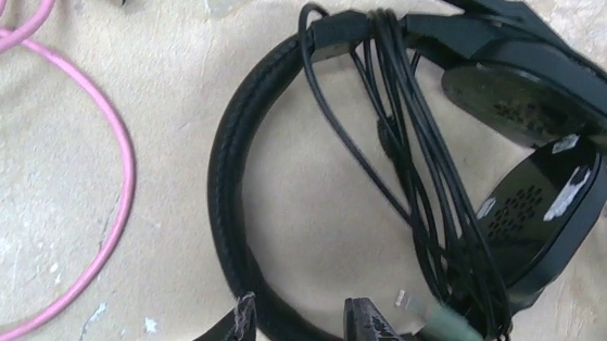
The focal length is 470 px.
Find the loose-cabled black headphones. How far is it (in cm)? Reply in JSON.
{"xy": [521, 81], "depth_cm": 17.4}
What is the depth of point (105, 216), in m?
0.196
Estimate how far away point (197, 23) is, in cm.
20.7
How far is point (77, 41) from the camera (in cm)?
19.1
